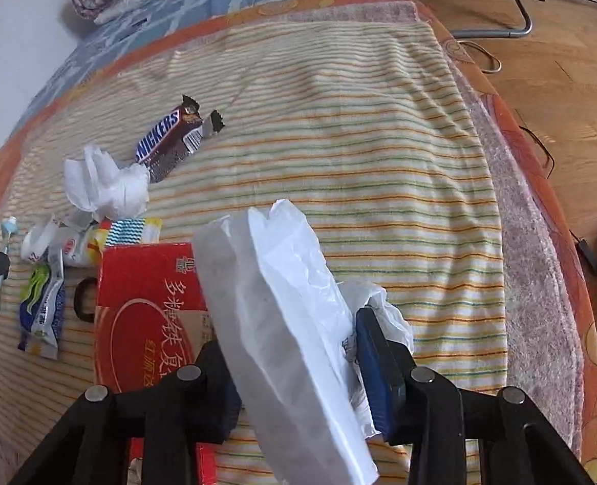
Is the red box @ 145,301 out past 200 mm from the camera? (Y/N)
N.
Which is farther away in this picture, the crumpled white paper bag @ 278,286 or the crumpled tissue @ 109,183?
The crumpled tissue.
Compared with point 248,361, is point 561,181 closer to the camera? (Y/N)
N.
Camera distance of point 420,4?
282 mm.
Guess how far point 301,407 is from the lens.
63 mm.
